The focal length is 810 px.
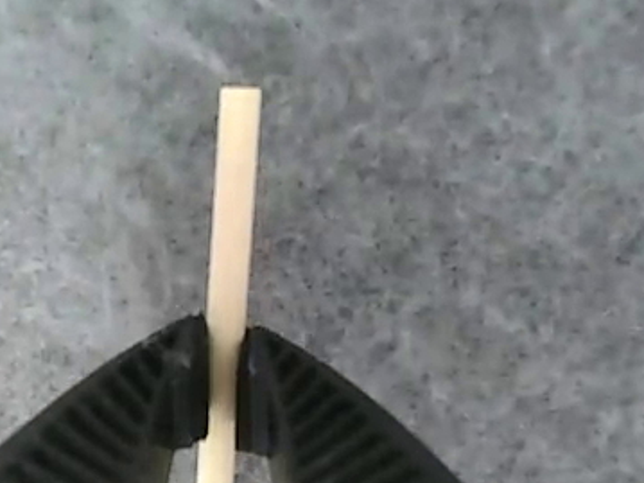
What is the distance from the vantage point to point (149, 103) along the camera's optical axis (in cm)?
12.9

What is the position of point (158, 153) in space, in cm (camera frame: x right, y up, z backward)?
(-2.7, 1.4, -13.1)

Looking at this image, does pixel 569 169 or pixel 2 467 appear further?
pixel 569 169

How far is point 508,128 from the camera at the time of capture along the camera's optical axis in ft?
0.41

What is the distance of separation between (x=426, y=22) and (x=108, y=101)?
5.2cm

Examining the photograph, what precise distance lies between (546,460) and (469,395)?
0.02m

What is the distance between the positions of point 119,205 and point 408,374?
2.15 inches

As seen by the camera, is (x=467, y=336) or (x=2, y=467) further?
(x=467, y=336)

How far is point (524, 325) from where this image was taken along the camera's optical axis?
0.13m

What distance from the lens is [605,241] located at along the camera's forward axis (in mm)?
128

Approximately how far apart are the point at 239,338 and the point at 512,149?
51 mm

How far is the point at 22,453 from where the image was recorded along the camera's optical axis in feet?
0.30

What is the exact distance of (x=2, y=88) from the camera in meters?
0.13

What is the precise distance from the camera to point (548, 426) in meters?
0.13

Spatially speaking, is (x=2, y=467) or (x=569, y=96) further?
(x=569, y=96)

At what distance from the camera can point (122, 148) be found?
0.13 meters

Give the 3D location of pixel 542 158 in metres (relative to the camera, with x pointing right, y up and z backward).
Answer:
(0.033, 0.013, -0.126)

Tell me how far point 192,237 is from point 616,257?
0.07 metres

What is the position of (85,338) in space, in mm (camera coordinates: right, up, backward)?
(-40, -17, -137)

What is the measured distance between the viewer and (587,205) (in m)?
0.13
